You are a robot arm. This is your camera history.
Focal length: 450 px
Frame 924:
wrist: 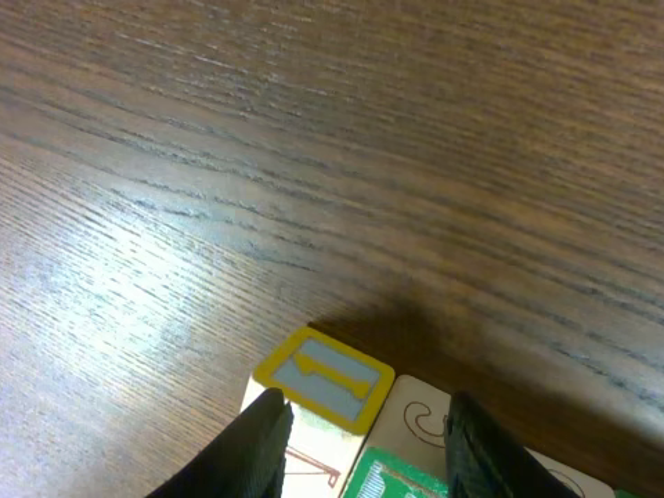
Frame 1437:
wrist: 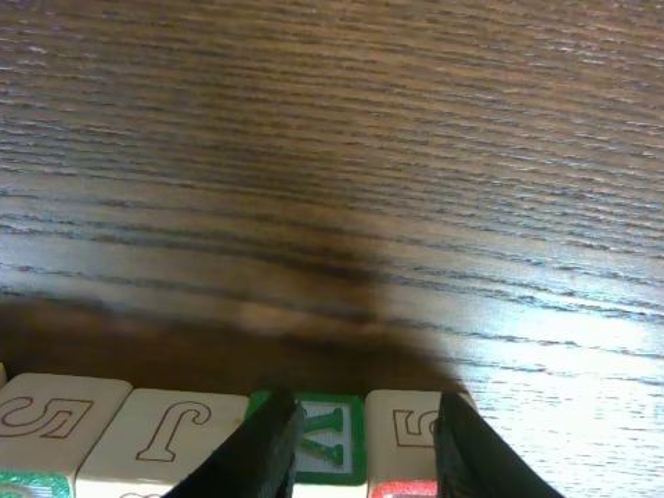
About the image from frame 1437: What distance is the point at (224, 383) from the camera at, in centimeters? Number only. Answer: 12.1
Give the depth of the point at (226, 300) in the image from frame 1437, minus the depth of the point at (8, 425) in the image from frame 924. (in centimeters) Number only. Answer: -8.8
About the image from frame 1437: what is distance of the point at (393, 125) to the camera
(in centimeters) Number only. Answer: 9.7
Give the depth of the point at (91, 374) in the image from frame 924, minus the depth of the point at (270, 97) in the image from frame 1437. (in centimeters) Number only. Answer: 7.6
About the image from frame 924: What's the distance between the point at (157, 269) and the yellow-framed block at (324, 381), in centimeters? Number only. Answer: 7.0
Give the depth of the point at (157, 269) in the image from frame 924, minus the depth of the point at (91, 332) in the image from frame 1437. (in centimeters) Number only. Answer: 2.9
